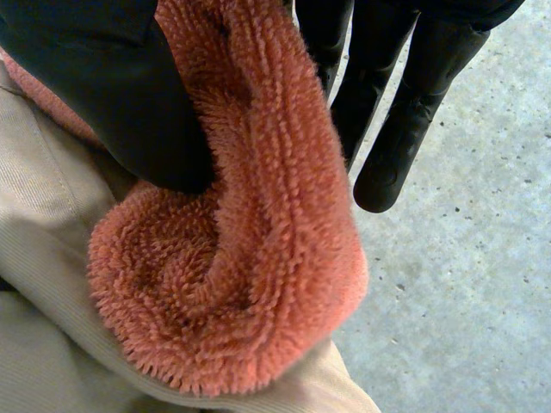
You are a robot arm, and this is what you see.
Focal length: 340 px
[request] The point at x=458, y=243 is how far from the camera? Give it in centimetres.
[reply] Looks like 50.1 cm.
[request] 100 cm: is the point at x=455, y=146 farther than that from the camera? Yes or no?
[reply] No
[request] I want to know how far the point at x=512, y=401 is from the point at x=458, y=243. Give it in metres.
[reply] Around 0.234 m.
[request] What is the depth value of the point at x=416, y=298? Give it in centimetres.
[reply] Roughly 50.6 cm.
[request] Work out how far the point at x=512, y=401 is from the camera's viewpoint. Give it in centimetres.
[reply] Approximately 47.9 cm.
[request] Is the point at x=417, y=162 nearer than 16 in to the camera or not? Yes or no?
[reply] No
